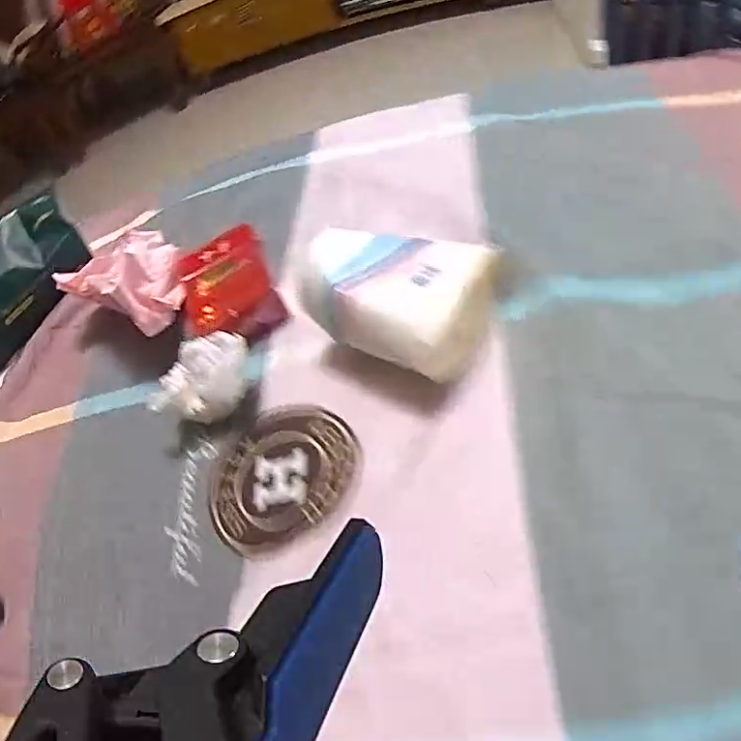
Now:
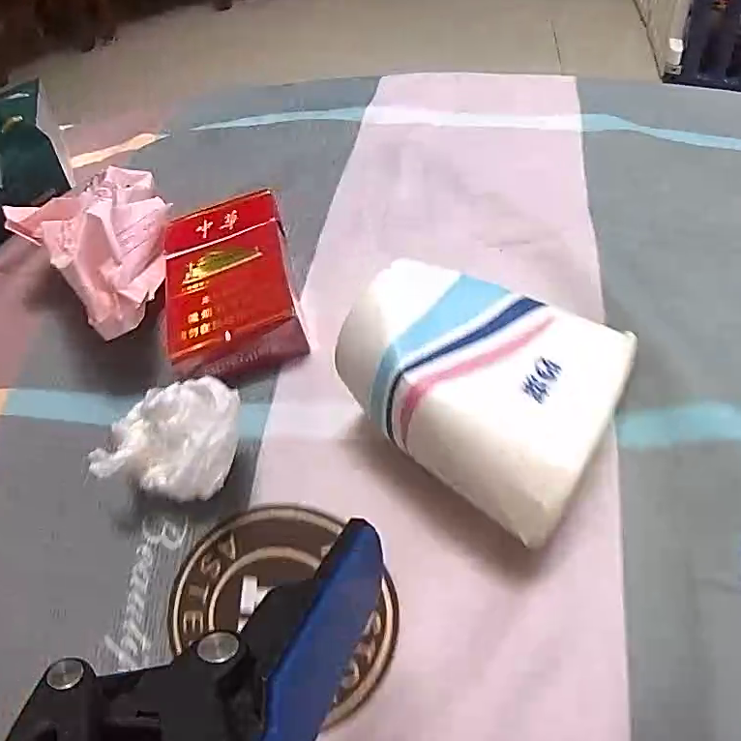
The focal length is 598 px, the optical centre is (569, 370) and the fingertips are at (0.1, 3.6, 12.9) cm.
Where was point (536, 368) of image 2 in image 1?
[419, 270]
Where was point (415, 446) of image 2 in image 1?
[353, 337]
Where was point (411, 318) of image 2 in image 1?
[340, 264]
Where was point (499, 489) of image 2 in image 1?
[406, 346]
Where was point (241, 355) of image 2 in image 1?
[243, 325]
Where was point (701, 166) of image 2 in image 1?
[567, 131]
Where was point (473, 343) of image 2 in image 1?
[380, 268]
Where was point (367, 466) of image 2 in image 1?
[333, 370]
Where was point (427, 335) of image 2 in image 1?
[349, 269]
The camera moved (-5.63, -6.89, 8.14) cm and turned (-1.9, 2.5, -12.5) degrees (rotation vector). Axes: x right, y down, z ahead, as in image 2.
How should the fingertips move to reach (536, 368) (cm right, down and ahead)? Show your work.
Same point in image 1: (419, 270)
Lens distortion: small
Corrected for the turn = (419, 270) rotated by (1.9, -2.5, 12.5) degrees = (418, 215)
Parallax in y = 215 - 368 = -153 px
Pixels from centre = 215 - 370 = -155 px
Depth = (focal length * move down - pixels from centre * move ahead) / parallax = (598 * (-6.89) - (-155) * 8.14) / (-153) = (-4120.22 - (-1261.7)) / (-153) = -2858.52 / (-153) = 18.7 cm
Right of the camera = (x - centre x) * depth / focal length = (536 - 569) * 18.7 / 598 = -1.0 cm
Down from the camera = (y - centre y) * depth / focal length = (368 - 370) * 18.7 / 598 = -0.1 cm
Offset = (right, down, depth) - fingertips = (-1.0, -0.1, 18.7) - (0.1, 3.6, 12.9) = (-1.1, -3.7, 5.8) cm
Would the fingertips close on that exact spot? no
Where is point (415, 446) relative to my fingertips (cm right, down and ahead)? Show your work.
Same point in image 1: (353, 337)
Lens distortion: small
Corrected for the turn = (353, 337) rotated by (1.9, -2.5, 12.5) degrees = (337, 267)
Parallax in y = 267 - 446 = -179 px
Pixels from centre = 267 - 370 = -103 px
Depth = (focal length * move down - pixels from centre * move ahead) / parallax = (598 * (-6.89) - (-103) * 8.14) / (-179) = (-4120.22 - (-838.42)) / (-179) = -3281.8 / (-179) = 18.3 cm
Right of the camera = (x - centre x) * depth / focal length = (415 - 569) * 18.3 / 598 = -4.7 cm
Down from the camera = (y - centre y) * depth / focal length = (446 - 370) * 18.3 / 598 = 2.3 cm
Offset = (right, down, depth) - fingertips = (-4.7, 2.3, 18.3) - (0.1, 3.6, 12.9) = (-4.8, -1.3, 5.4) cm
Would the fingertips close on that exact spot? no
